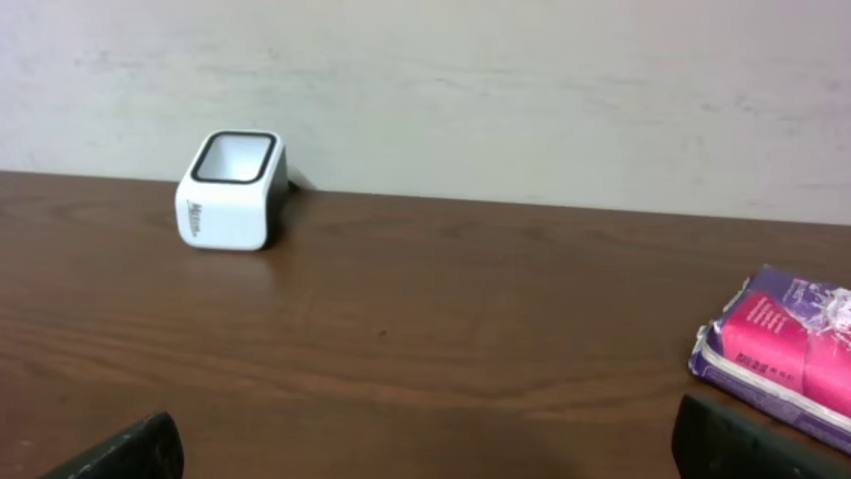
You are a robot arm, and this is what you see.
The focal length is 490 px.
To get my fingers lined up with the purple package, which way and how far do I move sideways?
1. 24cm left
2. 24cm right
2.
What advance is still needed to bring the fingertips level with the purple package?
1. 19cm
2. 11cm
3. 4cm
4. 6cm
1.
